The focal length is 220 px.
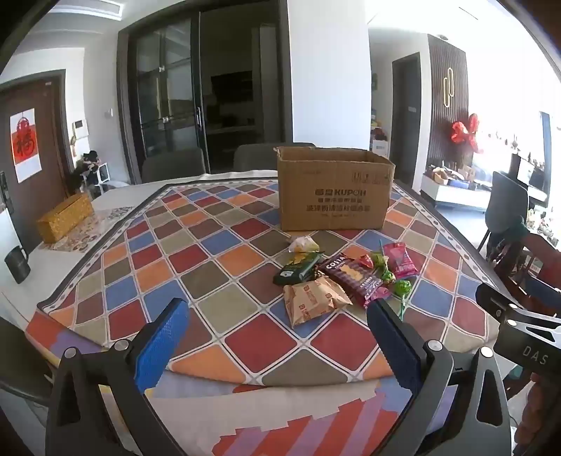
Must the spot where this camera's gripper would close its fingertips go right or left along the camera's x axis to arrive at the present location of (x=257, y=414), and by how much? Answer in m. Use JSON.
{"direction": "left", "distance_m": 0.020}

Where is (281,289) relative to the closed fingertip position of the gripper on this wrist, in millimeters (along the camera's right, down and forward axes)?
(6, 41, 183)

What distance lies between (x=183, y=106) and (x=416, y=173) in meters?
2.844

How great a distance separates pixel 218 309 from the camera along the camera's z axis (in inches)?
11.12

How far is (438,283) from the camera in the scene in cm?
29.0

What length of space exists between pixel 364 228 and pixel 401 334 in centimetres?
40.0

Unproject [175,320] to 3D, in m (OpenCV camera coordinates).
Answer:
(-0.048, 0.039, 0.089)

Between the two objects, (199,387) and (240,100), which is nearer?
(199,387)

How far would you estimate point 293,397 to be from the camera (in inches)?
6.91

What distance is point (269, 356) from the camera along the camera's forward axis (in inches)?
8.65

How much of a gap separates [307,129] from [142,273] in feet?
4.787

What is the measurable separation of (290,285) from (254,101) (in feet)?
5.783

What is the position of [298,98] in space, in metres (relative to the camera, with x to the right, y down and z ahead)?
(0.151, -0.996, 1.296)

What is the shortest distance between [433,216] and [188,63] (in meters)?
1.964

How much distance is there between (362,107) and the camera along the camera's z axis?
129.3 cm

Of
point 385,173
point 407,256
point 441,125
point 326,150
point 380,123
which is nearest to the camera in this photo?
point 407,256

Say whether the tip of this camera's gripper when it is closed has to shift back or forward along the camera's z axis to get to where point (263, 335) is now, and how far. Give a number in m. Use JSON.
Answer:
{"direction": "forward", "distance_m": 0.116}

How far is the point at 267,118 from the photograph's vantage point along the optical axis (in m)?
1.575

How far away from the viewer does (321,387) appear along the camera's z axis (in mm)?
183

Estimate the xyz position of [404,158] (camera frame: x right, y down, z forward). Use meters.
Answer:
(2.041, -1.290, 2.882)

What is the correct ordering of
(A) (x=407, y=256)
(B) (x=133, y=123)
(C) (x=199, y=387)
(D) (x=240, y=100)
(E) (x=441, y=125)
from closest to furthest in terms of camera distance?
(C) (x=199, y=387)
(A) (x=407, y=256)
(B) (x=133, y=123)
(E) (x=441, y=125)
(D) (x=240, y=100)

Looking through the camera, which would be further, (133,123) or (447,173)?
(447,173)

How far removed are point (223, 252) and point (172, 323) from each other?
0.315 meters

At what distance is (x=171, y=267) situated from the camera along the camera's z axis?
36.2cm

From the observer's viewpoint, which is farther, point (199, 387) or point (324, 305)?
point (324, 305)

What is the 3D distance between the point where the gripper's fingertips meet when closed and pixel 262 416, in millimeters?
143

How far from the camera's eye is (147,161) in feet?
3.108
